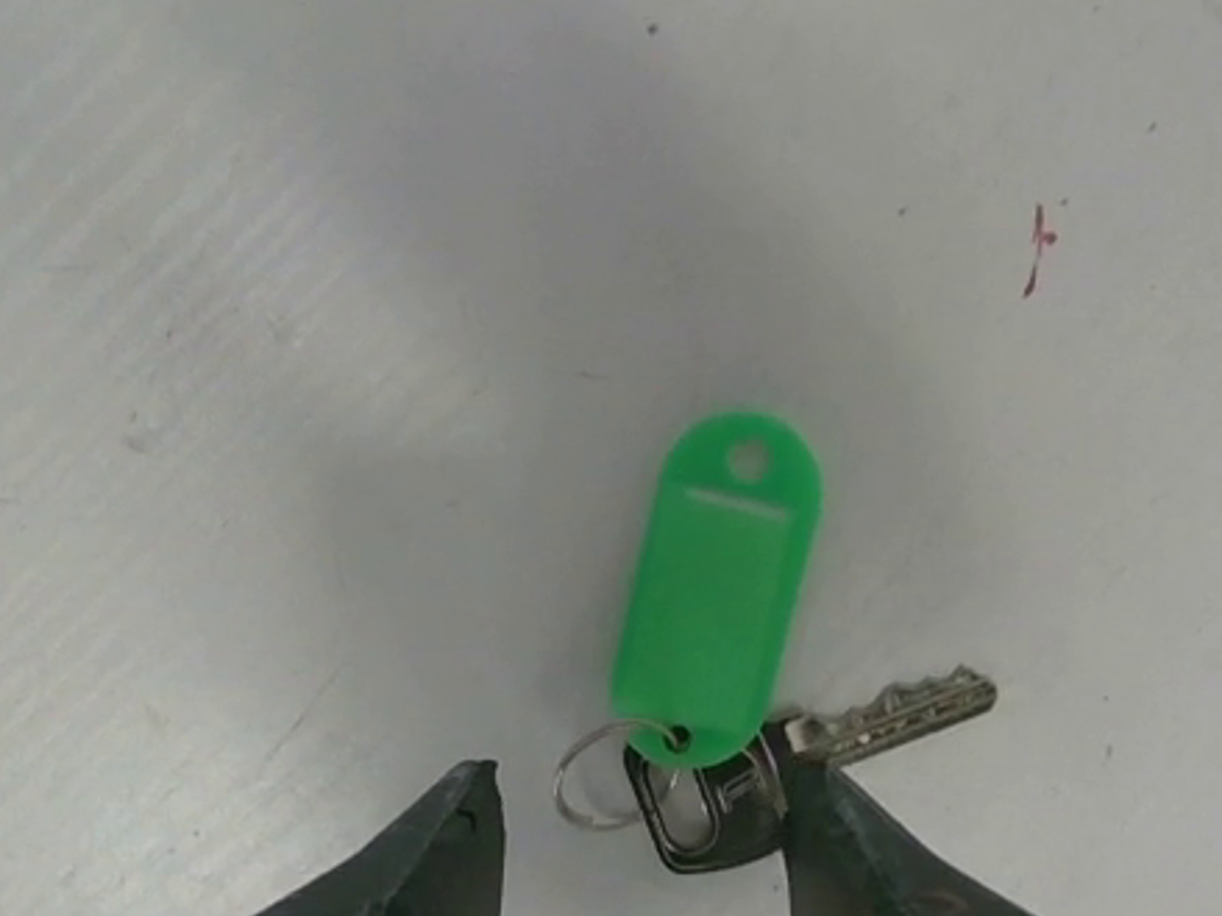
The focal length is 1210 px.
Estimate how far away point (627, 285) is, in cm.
16.0
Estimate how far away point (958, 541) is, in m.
0.17
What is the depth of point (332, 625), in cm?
16.5
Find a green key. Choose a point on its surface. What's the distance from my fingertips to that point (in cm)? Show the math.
Where the fingertips would meet: pixel (641, 784), depth ≈ 14.9 cm
Green key: pixel (736, 505), depth ≈ 16.2 cm
Forward = object depth - fingertip depth = 16.2 - 14.9 = 1.3 cm
Right of the fingertips ≈ 1.3 cm
Down from the fingertips ≈ -3.6 cm
Distance = √(forward² + right² + down²) = √(1.3² + 1.3² + (-3.6)²) = 4.0 cm
